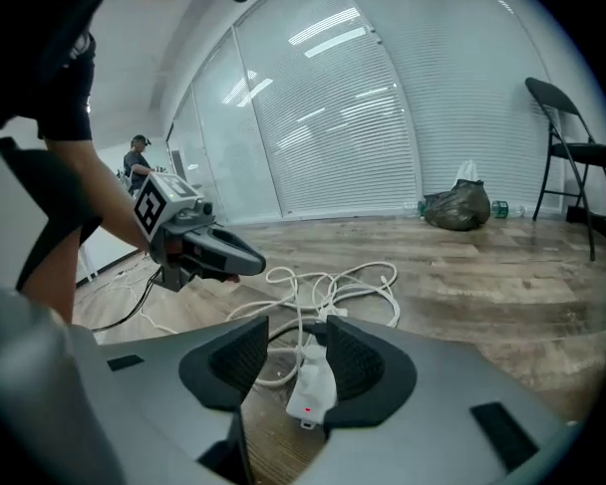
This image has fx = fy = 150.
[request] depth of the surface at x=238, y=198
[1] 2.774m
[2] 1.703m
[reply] 2
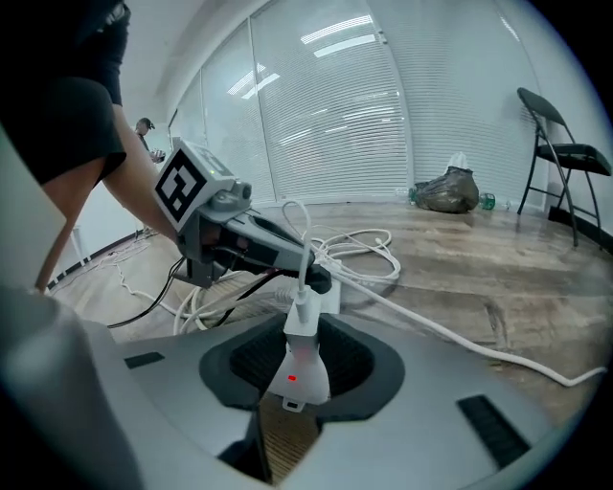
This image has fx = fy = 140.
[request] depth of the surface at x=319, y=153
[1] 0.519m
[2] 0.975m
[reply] 2
